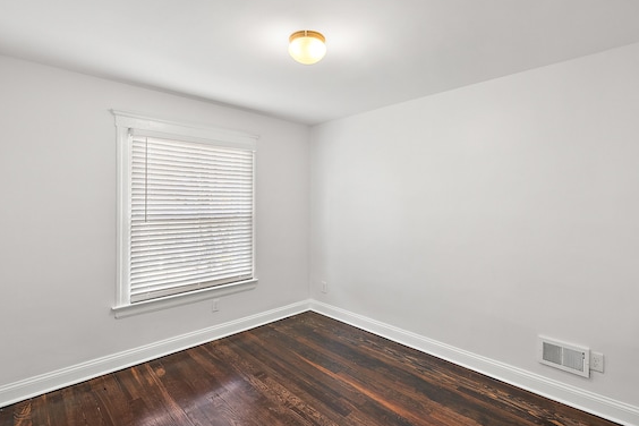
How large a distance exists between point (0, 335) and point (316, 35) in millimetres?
3052

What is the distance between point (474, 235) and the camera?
2815mm

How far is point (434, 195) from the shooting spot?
121 inches

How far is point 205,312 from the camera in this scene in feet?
11.3

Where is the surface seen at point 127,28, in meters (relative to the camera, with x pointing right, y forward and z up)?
(-1.17, 1.98, 1.13)

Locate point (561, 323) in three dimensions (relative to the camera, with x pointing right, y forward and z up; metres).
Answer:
(1.82, 2.35, -0.83)

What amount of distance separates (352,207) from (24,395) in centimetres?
326

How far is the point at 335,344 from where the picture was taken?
3.32 m

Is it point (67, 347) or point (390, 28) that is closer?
point (390, 28)

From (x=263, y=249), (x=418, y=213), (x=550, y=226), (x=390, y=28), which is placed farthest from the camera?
(x=263, y=249)

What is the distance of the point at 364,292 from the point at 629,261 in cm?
237

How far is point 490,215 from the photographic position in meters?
2.71

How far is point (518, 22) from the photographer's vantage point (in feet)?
5.94

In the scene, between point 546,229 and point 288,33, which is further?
point 546,229

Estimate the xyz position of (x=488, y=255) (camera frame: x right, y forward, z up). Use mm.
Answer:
(1478, 2725, -368)

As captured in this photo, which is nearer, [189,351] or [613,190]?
[613,190]

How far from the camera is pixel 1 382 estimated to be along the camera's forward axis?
2.40 metres

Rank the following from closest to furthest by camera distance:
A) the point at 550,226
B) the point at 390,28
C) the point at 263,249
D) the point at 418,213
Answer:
the point at 390,28 → the point at 550,226 → the point at 418,213 → the point at 263,249

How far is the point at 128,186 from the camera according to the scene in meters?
2.90

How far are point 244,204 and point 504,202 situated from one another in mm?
2670

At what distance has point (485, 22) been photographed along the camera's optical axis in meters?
1.82

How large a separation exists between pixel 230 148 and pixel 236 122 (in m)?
0.31

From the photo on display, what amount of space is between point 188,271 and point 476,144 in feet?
9.89
